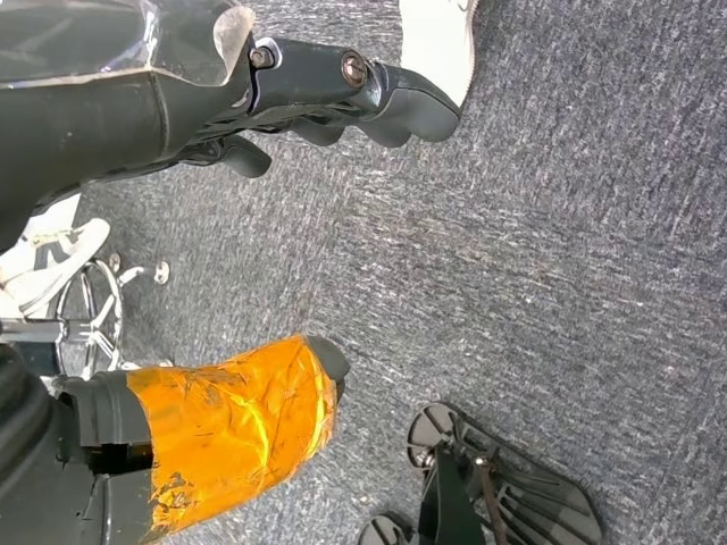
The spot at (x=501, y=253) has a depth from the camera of 22 in.
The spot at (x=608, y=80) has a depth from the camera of 20 in.
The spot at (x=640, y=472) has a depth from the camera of 18 in.
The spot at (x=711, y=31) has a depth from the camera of 18 in.
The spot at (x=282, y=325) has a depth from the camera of 28 in.
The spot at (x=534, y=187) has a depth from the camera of 21 in.
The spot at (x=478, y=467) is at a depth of 19 in.
